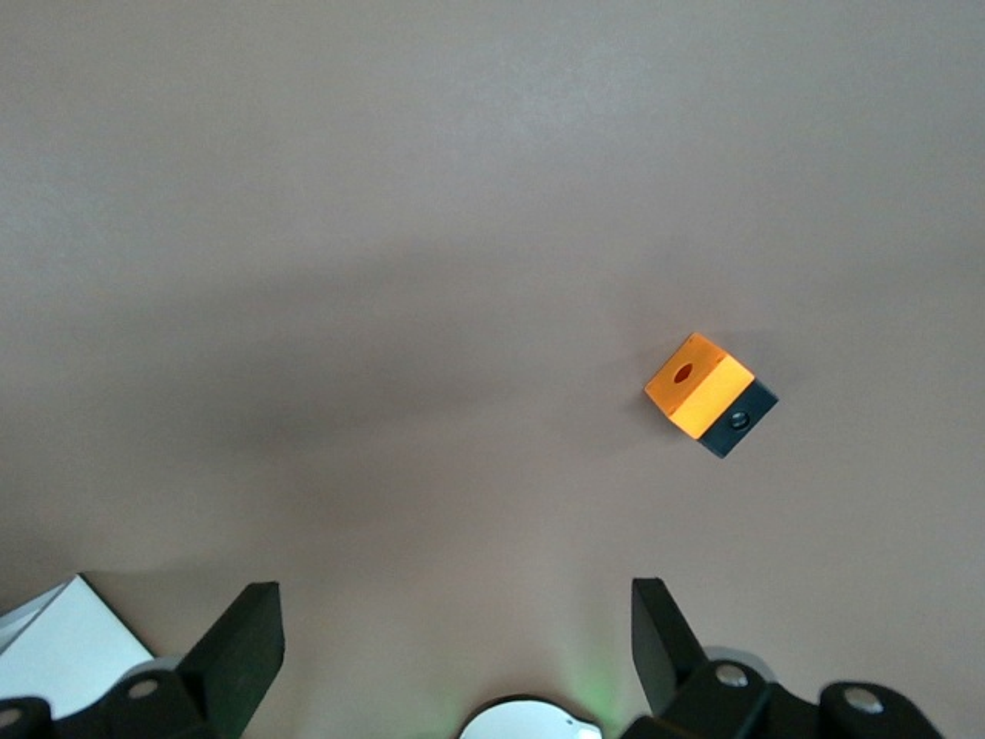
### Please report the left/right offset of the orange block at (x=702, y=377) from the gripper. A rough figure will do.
19 centimetres right.

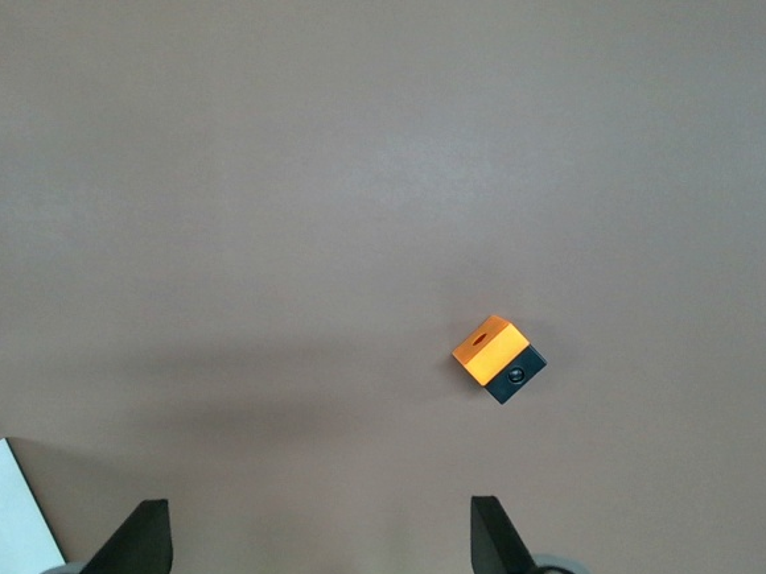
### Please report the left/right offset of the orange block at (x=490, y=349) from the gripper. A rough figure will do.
17 centimetres right.

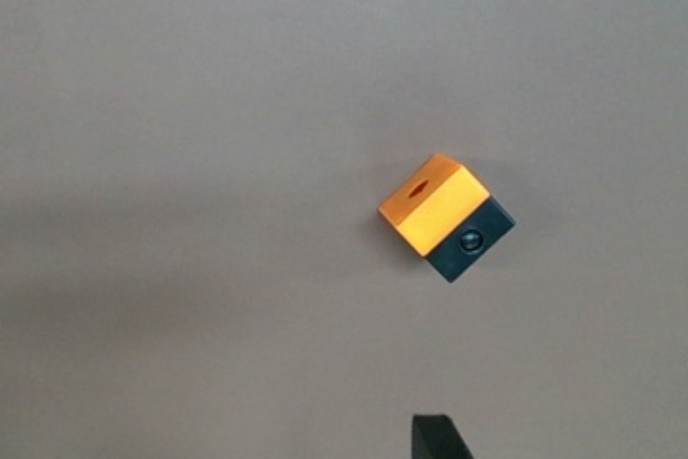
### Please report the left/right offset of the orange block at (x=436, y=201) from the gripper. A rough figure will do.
17 centimetres right.

